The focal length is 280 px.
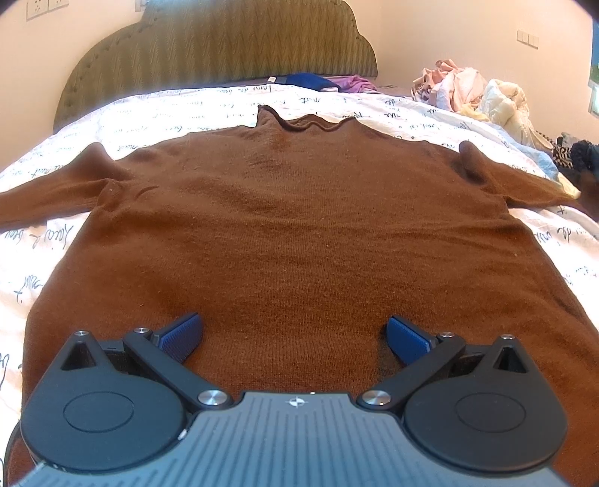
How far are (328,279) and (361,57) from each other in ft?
6.790

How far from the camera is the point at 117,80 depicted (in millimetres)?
717

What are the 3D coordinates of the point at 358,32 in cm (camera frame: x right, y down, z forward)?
(44.5, -151.2, 145.3)

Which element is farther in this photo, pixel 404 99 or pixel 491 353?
pixel 404 99

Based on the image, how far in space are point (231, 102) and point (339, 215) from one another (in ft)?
1.317

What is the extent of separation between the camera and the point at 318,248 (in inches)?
7.26

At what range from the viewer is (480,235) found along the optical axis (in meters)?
0.206

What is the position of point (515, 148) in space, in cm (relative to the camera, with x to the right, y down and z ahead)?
(44.6, -20.6, 40.0)

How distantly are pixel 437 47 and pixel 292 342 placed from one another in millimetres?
2218

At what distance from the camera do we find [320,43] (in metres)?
1.300

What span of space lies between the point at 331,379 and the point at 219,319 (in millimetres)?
64

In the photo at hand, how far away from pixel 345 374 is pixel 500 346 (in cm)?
7.1

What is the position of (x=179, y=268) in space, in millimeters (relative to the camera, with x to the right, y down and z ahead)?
(-71, 10, 162)

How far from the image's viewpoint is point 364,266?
0.174m

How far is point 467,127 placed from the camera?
473 millimetres

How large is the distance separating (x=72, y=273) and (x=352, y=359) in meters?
0.180

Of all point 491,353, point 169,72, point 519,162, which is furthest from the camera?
point 169,72

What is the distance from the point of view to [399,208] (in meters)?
0.231

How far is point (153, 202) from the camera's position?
0.206 m

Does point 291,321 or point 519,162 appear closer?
point 291,321

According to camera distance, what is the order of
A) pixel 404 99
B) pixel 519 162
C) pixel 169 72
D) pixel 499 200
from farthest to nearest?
pixel 169 72
pixel 404 99
pixel 519 162
pixel 499 200

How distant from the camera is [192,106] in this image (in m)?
0.451
